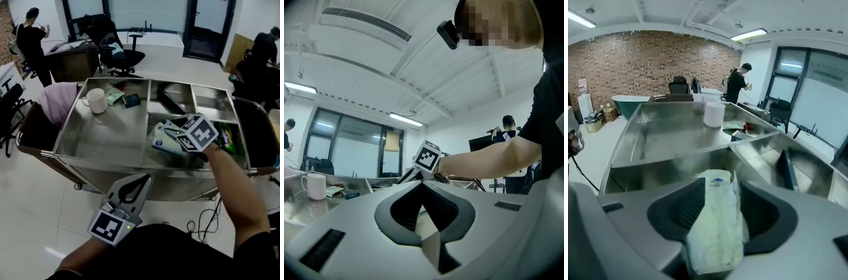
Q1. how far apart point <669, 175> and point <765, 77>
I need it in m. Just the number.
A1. 3.43

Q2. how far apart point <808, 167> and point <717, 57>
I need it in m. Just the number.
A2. 3.98

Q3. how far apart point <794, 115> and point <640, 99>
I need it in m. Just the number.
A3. 4.28

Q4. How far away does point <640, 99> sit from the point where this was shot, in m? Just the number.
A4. 2.37

